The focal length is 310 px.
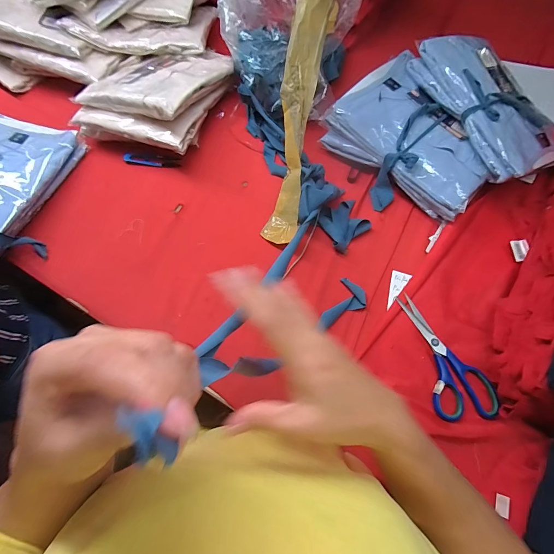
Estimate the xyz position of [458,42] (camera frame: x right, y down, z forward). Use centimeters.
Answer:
(29.4, -38.0, 50.1)

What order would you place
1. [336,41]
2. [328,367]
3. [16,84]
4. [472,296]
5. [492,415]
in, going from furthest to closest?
[16,84] > [336,41] > [472,296] > [492,415] > [328,367]

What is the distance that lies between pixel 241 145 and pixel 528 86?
22.18 inches

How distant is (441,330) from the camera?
44.6 cm

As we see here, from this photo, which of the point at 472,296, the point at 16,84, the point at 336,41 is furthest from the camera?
the point at 16,84

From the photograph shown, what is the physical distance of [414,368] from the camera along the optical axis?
0.425m

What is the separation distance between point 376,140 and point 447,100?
4.99 inches

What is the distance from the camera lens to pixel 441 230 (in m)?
0.496

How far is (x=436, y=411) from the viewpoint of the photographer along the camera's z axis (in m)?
0.402

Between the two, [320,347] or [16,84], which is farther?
[16,84]

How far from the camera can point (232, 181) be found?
544 millimetres

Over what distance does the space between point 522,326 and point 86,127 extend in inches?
29.56

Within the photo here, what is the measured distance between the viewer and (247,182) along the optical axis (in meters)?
0.541

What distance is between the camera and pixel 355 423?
0.212 meters

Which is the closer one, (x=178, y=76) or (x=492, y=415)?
(x=492, y=415)

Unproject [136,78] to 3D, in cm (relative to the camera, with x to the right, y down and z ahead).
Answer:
(-23.5, -33.3, 52.0)

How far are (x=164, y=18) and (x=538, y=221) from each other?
2.493 feet

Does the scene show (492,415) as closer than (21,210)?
Yes

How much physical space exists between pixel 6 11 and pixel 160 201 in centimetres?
45.0

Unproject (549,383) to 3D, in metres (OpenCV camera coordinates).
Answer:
(0.289, 0.113, 0.328)

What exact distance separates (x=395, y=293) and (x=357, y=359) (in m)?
0.117

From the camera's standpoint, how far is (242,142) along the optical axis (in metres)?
0.572

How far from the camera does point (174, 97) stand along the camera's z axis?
48.0 centimetres
